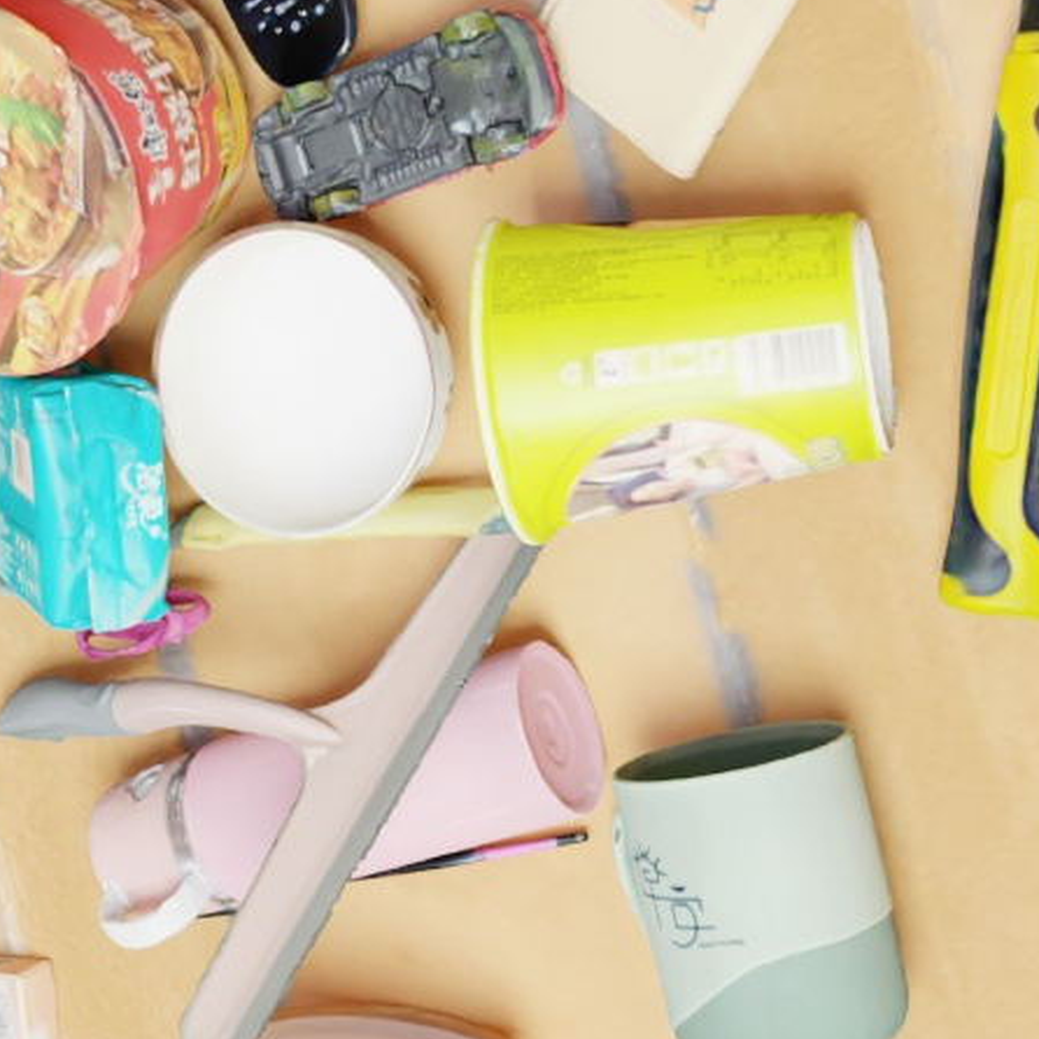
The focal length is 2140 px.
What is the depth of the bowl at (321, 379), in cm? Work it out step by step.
Opposite edges: (303, 222), (303, 537)
Physical size across the line of sight ≈ 11.6 cm
Apparent size = 537 - 222 = 315 px
Distance from the camera = focal length · physical size / apparent size = 2140 · 11.6 / 315 = 78.8 cm
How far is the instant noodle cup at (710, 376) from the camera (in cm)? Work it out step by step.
Opposite edges: (473, 376), (893, 376)
Physical size across the line of sight ≈ 13.8 cm
Apparent size = 893 - 473 = 420 px
Distance from the camera = focal length · physical size / apparent size = 2140 · 13.8 / 420 = 70.3 cm
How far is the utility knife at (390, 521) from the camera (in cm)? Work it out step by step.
Opposite edges: (173, 526), (499, 508)
Physical size across the line of sight ≈ 12.2 cm
Apparent size = √((499 - 173)² + (526 - 508)²) = 326 px
Distance from the camera = focal length · physical size / apparent size = 2140 · 12.2 / 326 = 80.1 cm
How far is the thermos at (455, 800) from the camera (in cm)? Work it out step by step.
Opposite edges: (92, 862), (599, 722)
Physical size across the line of sight ≈ 19.6 cm
Apparent size = √((599 - 92)² + (862 - 722)²) = 526 px
Distance from the camera = focal length · physical size / apparent size = 2140 · 19.6 / 526 = 79.7 cm
